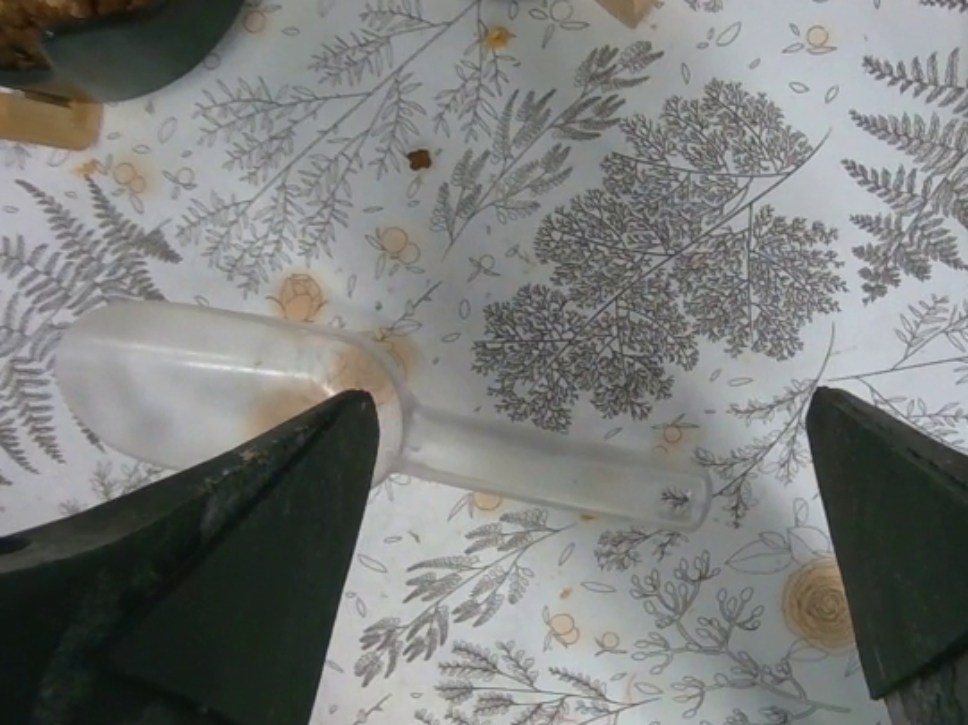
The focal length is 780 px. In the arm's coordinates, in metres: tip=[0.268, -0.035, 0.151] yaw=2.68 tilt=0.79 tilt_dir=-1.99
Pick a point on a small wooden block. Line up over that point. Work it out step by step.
Small wooden block: pixel (0, 115)
Going straight down, the gripper lands at: (613, 326)
Gap right in the picture ≈ -0.200 m
Gap up in the picture ≈ 0.074 m
Picture right, in the arm's axes = (cos(yaw), sin(yaw)) = (cos(2.68), sin(2.68)) = (-0.895, 0.445)
Picture up, in the arm's axes = (-sin(yaw), cos(yaw)) = (-0.445, -0.895)
Move = gap right * picture right + gap up * picture up = -0.200 * (-0.895, 0.445) + 0.074 * (-0.445, -0.895) = (0.146, -0.155) m
Goal = tip + move = (0.268, -0.035) + (0.146, -0.155) = (0.414, -0.190) m
Length of the move = sqrt(0.146^2 + (-0.155)^2) = 0.213 m
Lined up to begin with (within 0.02 m)? 0.213 >= 0.02, so no
